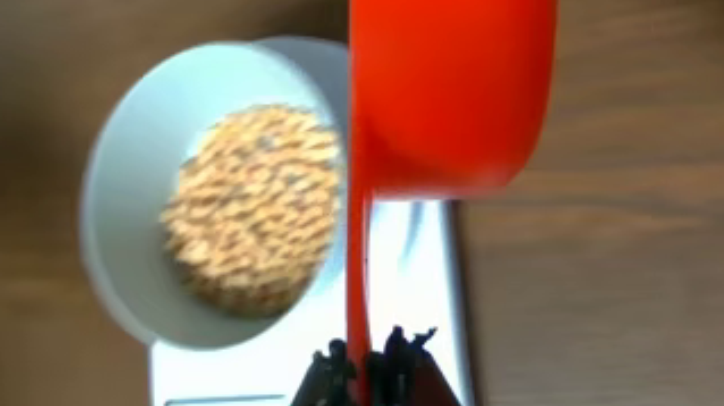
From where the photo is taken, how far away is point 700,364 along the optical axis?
0.928 ft

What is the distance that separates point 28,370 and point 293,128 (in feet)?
0.77

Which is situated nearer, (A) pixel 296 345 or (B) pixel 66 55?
(A) pixel 296 345

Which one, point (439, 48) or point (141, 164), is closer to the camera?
point (439, 48)

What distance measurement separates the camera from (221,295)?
31.5 centimetres

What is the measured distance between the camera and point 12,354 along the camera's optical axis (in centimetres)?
43.2

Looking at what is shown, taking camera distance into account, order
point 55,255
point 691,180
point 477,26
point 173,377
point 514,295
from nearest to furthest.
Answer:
point 477,26 → point 691,180 → point 514,295 → point 173,377 → point 55,255

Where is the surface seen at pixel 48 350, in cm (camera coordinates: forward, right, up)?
(42.1, -17.8, -8.3)

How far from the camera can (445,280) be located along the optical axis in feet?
1.00

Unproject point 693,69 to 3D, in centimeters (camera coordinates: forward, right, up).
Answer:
(29.4, 13.3, 5.4)

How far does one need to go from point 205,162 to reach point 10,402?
213mm

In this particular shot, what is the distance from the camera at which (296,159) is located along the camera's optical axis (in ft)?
1.03

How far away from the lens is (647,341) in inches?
11.47

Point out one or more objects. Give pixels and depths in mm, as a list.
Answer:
- red scoop [455, 1]: 98 mm

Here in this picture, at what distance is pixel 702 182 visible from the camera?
289 mm

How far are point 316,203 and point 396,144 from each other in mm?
205

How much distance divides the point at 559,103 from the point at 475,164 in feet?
0.72

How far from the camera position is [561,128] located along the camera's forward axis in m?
0.31
